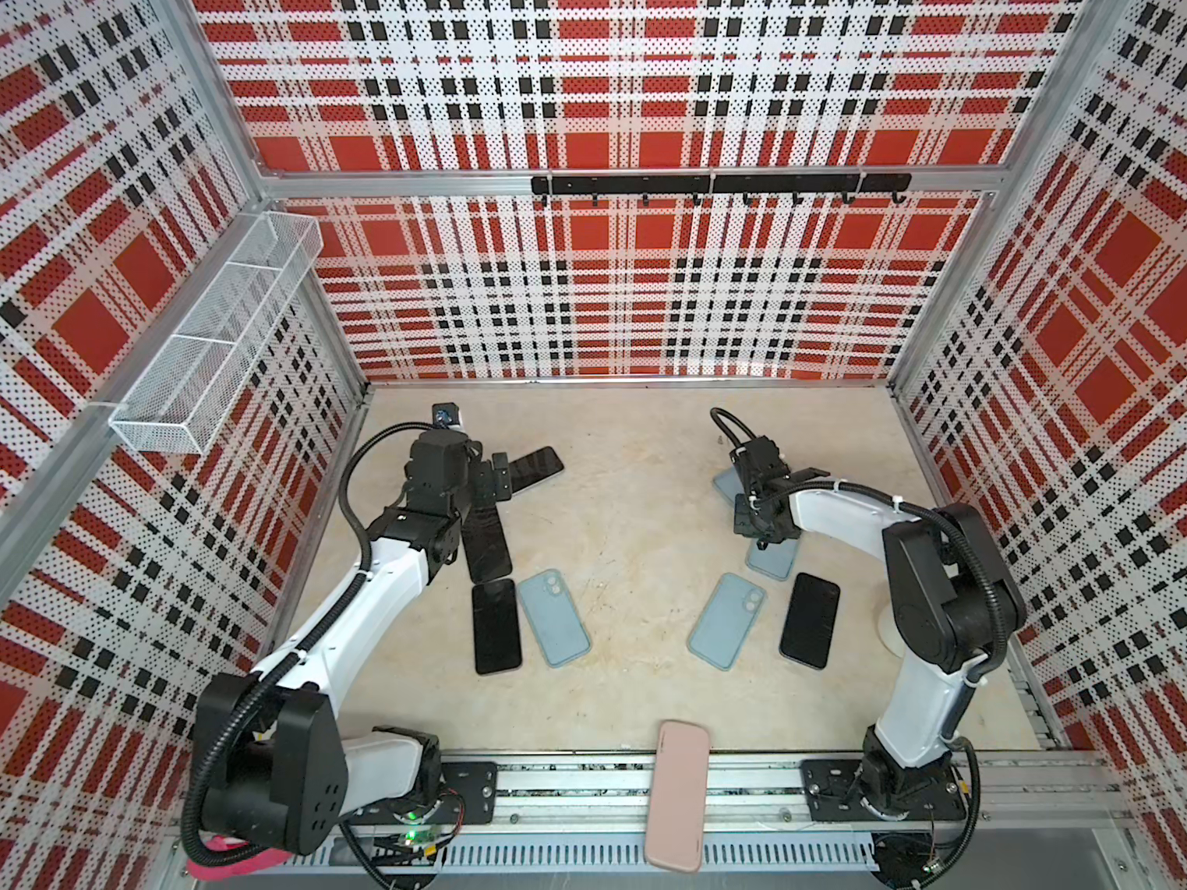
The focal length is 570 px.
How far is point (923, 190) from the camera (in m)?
0.95
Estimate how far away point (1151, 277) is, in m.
0.70
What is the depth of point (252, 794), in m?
0.41
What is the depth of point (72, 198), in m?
0.61
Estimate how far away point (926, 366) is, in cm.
118.3
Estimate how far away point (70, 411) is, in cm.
60.7
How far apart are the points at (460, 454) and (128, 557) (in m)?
0.41
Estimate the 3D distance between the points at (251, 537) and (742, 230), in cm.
97.0
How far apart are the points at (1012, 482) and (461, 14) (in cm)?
108.1
